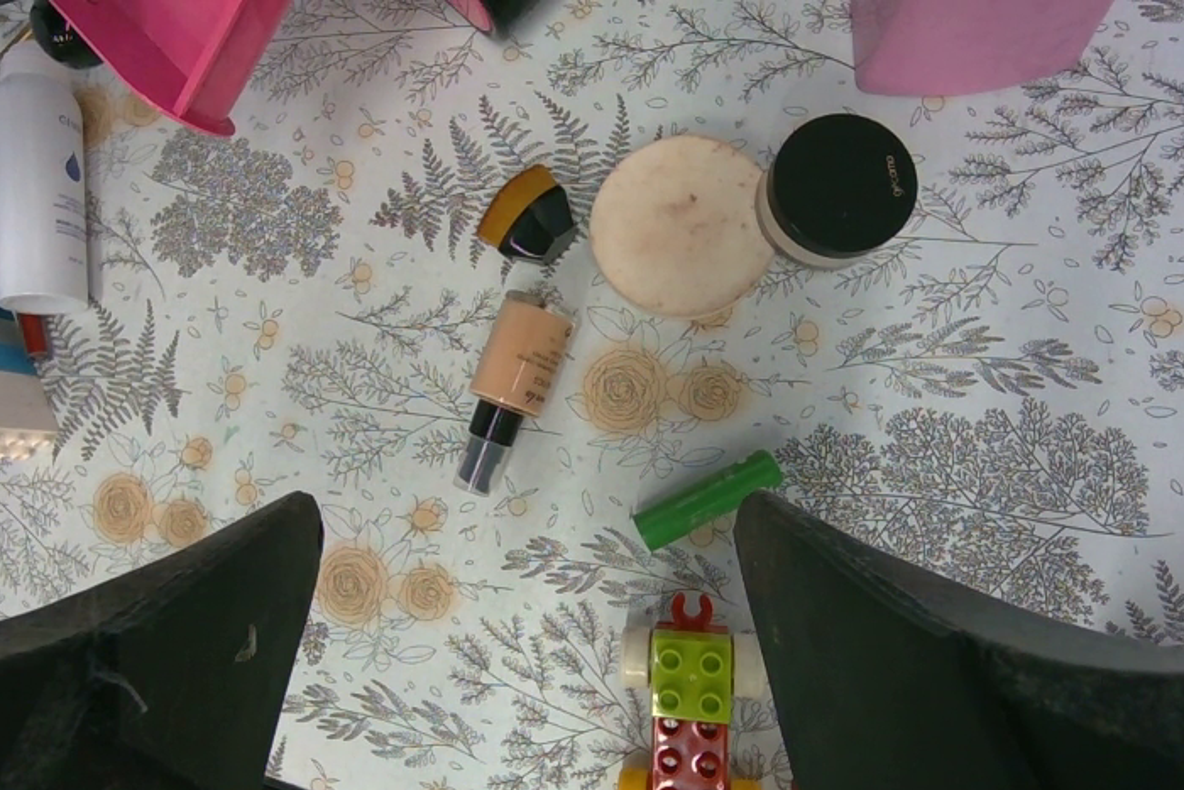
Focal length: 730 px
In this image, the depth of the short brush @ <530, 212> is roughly 349 mm.
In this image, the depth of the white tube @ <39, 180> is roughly 399 mm.
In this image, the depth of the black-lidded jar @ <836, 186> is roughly 310 mm.
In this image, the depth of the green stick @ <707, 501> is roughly 328 mm.
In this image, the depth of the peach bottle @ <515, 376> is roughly 333 mm.
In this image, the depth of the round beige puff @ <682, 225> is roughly 345 mm.
